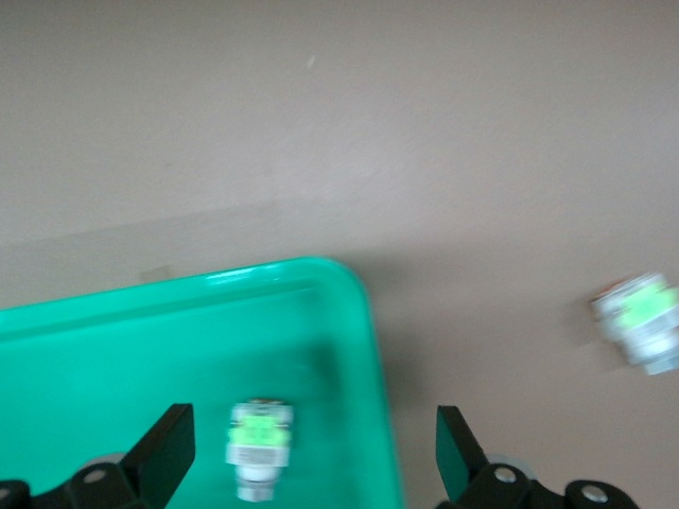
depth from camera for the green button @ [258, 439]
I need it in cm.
29.1
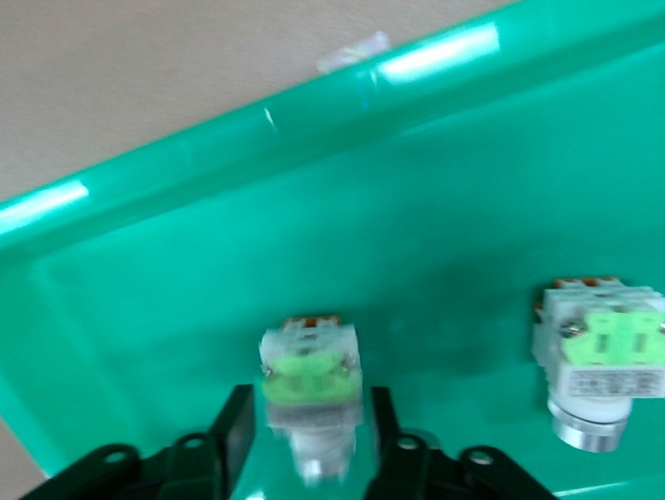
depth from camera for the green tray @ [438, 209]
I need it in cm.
15.9
